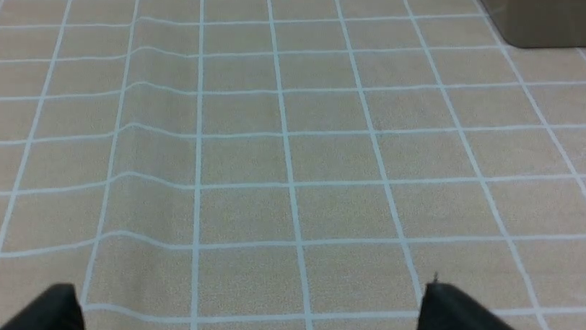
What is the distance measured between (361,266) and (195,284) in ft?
0.242

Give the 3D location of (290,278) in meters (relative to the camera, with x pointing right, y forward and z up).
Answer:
(-0.001, 0.285, -0.050)

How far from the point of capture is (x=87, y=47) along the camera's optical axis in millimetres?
408

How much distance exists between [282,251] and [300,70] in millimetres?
143

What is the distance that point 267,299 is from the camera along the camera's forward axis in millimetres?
276

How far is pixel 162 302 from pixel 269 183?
0.280ft

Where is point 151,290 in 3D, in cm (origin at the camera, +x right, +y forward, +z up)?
(-6.1, 27.6, -5.4)

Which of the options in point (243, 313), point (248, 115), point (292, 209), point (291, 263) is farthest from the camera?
point (248, 115)

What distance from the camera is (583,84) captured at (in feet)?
1.312

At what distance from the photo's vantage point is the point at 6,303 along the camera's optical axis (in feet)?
0.875

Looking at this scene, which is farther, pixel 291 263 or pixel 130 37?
pixel 130 37

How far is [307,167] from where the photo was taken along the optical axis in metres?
0.337

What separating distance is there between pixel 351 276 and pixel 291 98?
0.128m

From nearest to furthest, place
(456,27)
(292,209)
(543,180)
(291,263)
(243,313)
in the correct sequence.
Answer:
(243,313) → (291,263) → (292,209) → (543,180) → (456,27)

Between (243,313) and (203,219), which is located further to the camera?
(203,219)

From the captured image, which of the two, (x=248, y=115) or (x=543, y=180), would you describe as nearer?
(x=543, y=180)

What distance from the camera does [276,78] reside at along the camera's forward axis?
39.2cm

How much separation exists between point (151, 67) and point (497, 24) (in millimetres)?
217

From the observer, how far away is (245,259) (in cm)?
29.1

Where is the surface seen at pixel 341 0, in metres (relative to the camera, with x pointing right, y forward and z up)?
(0.034, 0.462, 0.115)

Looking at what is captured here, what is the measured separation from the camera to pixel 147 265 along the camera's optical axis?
284mm

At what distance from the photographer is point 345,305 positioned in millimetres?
277

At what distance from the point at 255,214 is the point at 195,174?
41 millimetres
